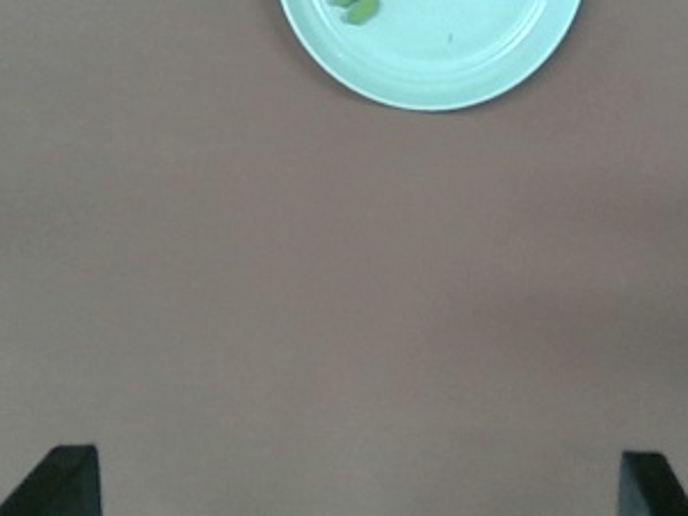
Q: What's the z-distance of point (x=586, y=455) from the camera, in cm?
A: About 67.5 centimeters from the camera.
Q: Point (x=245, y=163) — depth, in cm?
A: 61.8 centimeters.
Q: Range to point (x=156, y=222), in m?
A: Roughly 0.638 meters.
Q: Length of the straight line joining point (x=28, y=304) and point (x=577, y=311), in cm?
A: About 39.6 centimeters.
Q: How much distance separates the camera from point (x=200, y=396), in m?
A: Looks like 0.682 meters.
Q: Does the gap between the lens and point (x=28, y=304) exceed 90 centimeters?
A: no
